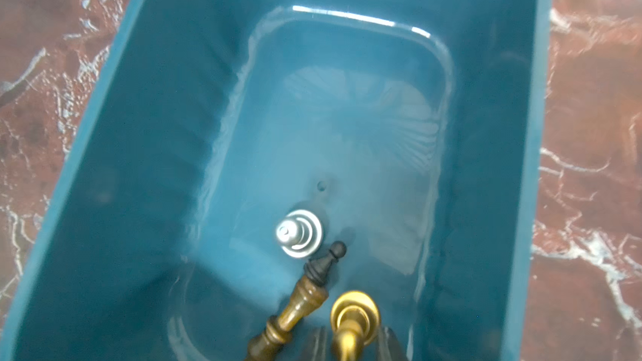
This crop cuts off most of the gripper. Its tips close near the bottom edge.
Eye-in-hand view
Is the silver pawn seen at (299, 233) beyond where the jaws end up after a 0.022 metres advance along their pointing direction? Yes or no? Yes.
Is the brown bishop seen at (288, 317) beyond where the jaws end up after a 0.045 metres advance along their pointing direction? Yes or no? No.
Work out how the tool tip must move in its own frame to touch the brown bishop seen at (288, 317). Shift 3.2 centimetres to the left, 2.3 centimetres down and 2.8 centimetres forward.
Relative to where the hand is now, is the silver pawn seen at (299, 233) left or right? That's left.
